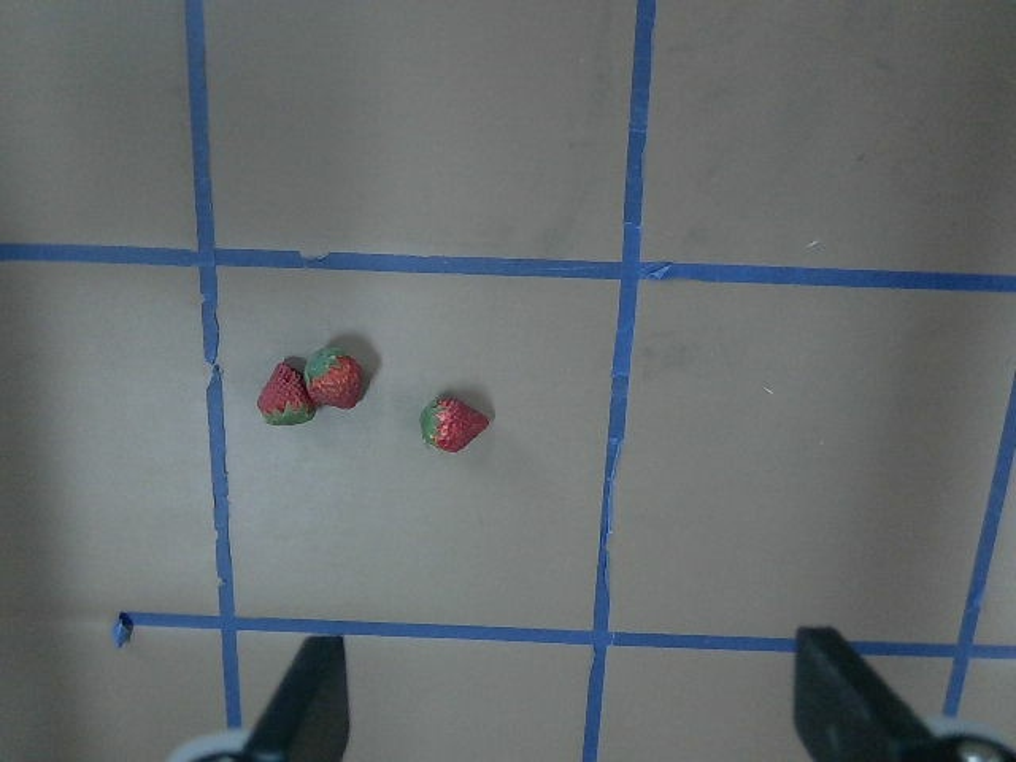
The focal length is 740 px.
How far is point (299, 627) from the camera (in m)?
0.478
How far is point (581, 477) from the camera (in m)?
0.450
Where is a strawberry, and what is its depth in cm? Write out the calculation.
Pixel: (450, 424)
Edge pixels: (430, 403), (469, 442)
Apparent span = √((469 − 430)² + (442 − 403)²) = 55 px
Real span ≈ 3.2 cm
Distance = focal length × real span ÷ apparent span = 740 × 3.2 ÷ 55 = 43.1 cm
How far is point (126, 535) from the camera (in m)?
0.464
